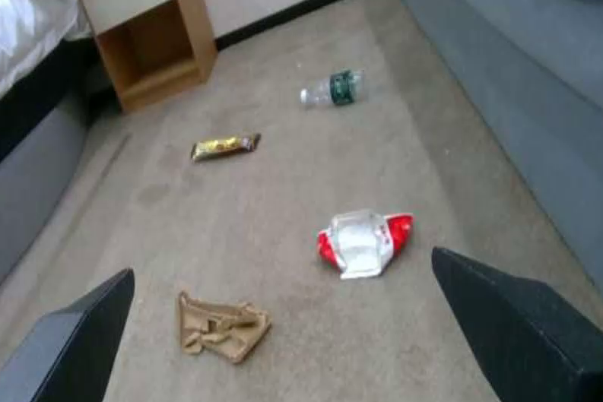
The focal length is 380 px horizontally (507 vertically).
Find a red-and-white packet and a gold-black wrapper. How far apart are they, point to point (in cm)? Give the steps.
Red-and-white packet: pixel (365, 242), depth ≈ 60.6 cm
Gold-black wrapper: pixel (224, 145), depth ≈ 105.8 cm
Gap across the image ≈ 32.5 cm
Depth gap = 105.8 - 60.6 = 45.2 cm
Straight-line distance = √(gap across the image² + depth gap²) = √(32.5² + 45.2²) = 55.7 cm
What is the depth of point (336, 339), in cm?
54.4
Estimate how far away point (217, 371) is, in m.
0.580
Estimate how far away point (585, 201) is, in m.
0.439
